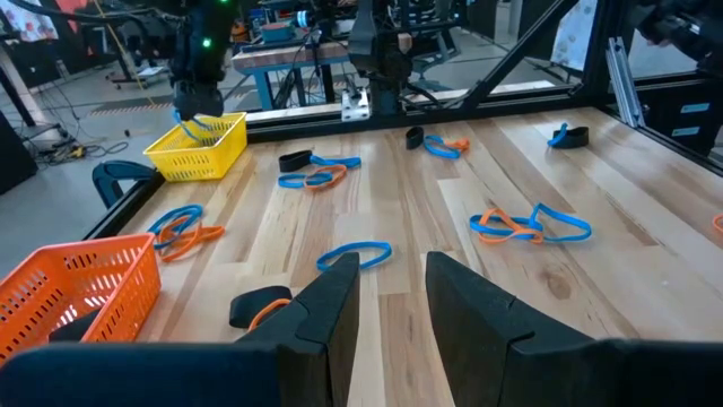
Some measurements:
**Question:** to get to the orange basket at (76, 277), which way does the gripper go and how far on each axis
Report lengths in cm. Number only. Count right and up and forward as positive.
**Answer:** (-29.0, -12.9, 20.9)

